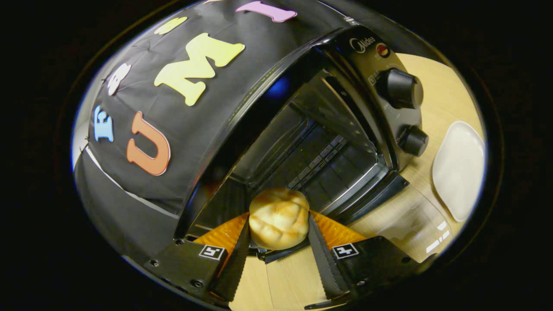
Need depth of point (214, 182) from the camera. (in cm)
approx. 9 centimetres
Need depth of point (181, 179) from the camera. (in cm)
approx. 54 centimetres
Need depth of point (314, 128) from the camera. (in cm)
approx. 29 centimetres
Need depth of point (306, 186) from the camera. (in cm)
approx. 23 centimetres
